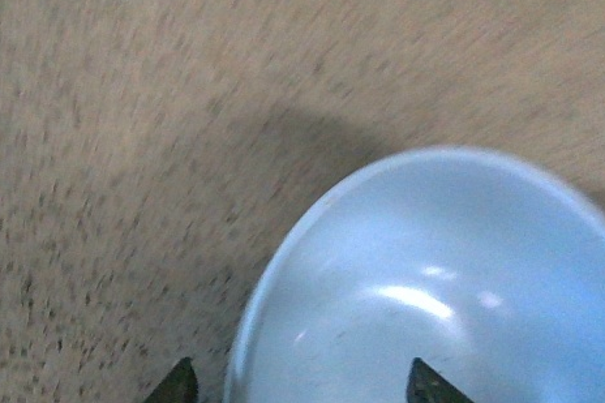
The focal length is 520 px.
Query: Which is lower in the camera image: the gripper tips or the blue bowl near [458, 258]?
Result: the gripper tips
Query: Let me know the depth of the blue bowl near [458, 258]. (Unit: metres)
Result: about 0.160 meters
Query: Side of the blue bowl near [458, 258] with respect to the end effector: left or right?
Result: right
